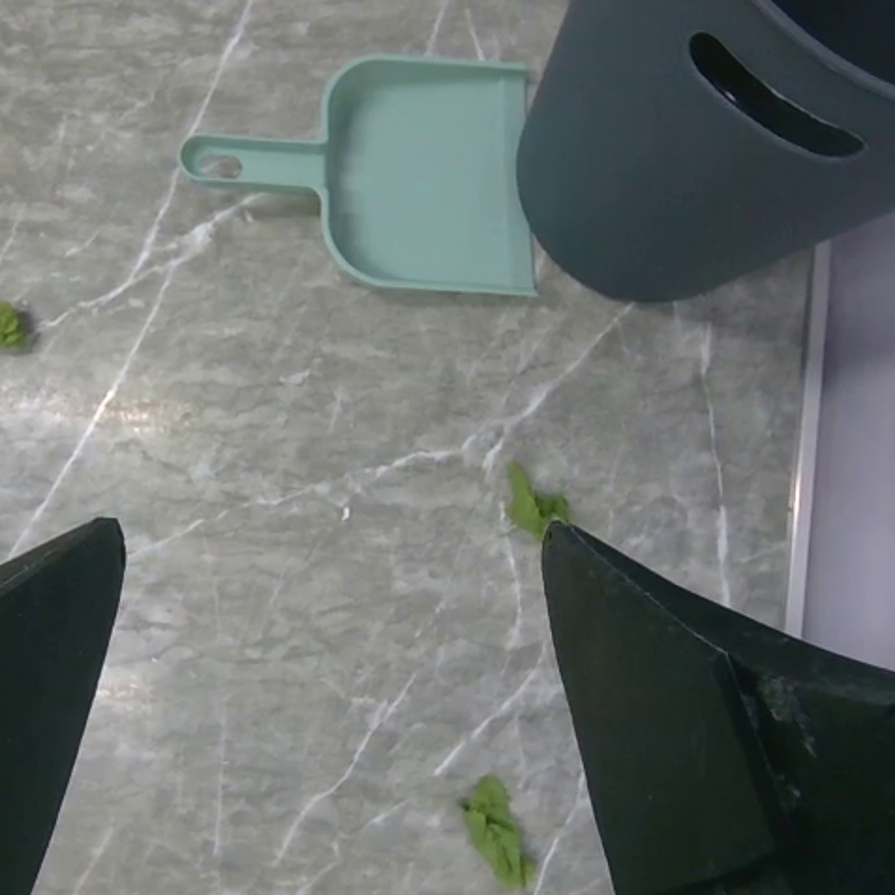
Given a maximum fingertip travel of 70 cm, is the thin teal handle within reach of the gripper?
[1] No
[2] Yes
2
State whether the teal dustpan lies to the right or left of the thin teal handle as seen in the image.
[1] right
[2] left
1
